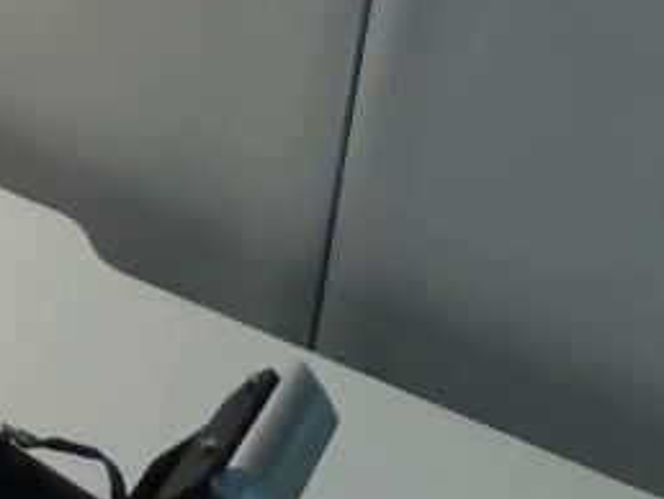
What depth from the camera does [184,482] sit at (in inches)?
18.61

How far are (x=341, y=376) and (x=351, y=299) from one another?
0.278 ft

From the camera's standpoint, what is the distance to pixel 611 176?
31.60 inches

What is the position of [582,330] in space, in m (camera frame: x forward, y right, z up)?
(0.855, 0.136, -0.044)

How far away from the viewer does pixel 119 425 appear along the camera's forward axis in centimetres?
78.2

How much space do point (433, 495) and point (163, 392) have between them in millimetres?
151

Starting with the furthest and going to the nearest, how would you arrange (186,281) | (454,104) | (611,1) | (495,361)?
(186,281)
(495,361)
(454,104)
(611,1)

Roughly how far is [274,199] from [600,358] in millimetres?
209

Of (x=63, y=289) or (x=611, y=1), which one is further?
(x=63, y=289)

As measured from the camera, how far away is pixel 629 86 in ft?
2.543

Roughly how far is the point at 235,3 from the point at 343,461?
0.257 meters

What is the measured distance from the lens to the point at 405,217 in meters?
0.875

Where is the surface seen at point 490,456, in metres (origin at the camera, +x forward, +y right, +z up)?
(0.809, 0.082, -0.107)

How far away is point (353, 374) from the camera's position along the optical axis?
851 mm

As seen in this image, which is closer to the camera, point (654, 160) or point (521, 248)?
point (654, 160)

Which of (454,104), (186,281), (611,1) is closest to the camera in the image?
(611,1)

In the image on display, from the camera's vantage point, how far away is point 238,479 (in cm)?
46.1

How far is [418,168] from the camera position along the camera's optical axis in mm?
856

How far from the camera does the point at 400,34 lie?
824mm

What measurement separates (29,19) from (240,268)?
190 millimetres

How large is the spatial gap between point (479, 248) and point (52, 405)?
247 mm

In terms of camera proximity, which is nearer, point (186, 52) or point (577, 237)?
point (577, 237)

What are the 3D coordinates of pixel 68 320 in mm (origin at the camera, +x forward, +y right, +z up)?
(850, -143, -38)
